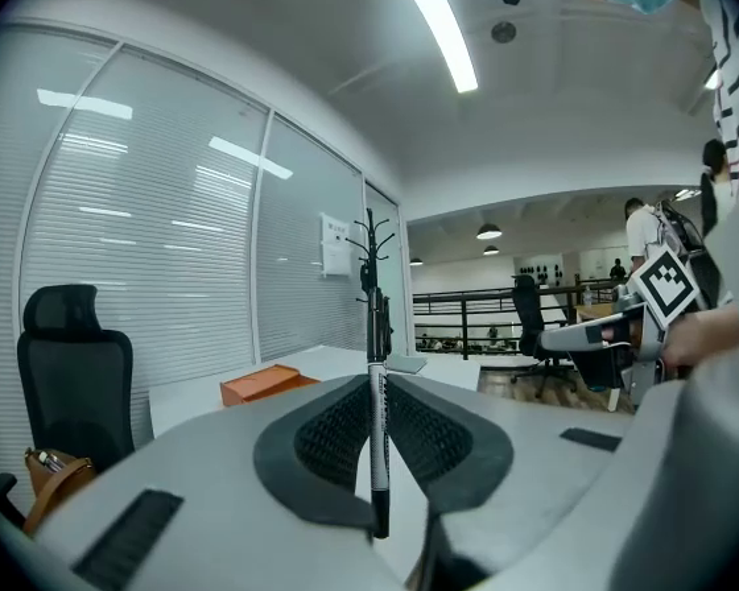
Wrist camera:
pen position in the image:
(379, 434)
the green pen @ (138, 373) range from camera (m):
not in frame
